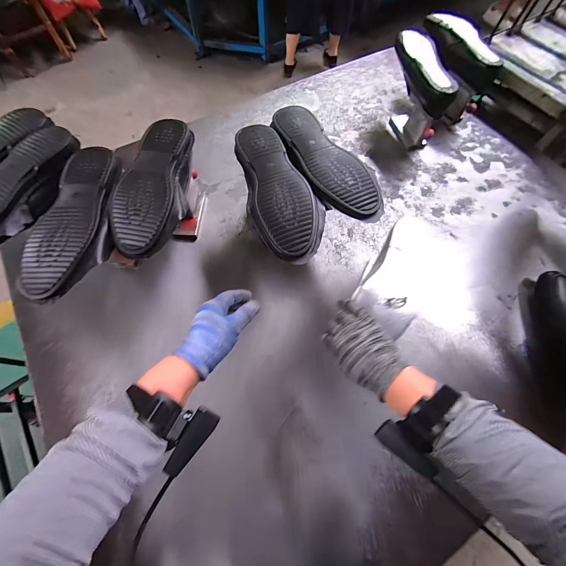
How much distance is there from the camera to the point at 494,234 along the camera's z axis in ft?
2.242

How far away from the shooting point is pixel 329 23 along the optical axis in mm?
2023

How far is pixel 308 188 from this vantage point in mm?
495

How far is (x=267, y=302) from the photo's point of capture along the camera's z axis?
599 mm

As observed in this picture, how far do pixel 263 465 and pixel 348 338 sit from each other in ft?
1.035

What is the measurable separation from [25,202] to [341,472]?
0.771 metres

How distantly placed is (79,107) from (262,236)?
88.75 inches

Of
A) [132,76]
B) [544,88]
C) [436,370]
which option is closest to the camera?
[436,370]

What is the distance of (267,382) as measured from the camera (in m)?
0.549

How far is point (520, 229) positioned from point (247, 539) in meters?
0.910

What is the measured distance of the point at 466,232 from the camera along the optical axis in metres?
0.681

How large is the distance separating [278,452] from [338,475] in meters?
0.116

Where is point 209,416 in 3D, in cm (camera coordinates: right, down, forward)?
(-8.5, 15.4, 30.8)

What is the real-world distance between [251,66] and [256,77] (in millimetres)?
138

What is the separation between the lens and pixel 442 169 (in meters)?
0.778

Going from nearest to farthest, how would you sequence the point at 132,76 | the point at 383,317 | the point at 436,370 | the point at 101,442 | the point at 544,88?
the point at 101,442 < the point at 383,317 < the point at 436,370 < the point at 544,88 < the point at 132,76

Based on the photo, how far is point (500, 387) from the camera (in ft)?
1.843

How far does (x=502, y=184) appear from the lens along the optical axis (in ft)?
2.488

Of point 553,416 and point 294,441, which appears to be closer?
point 294,441

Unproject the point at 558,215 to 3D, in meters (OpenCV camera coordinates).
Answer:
(0.747, -0.183, 0.725)

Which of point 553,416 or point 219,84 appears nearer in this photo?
point 553,416

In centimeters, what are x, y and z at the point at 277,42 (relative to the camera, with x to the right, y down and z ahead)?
(-3.9, -187.1, 208.0)

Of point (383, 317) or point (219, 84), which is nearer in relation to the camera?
point (383, 317)
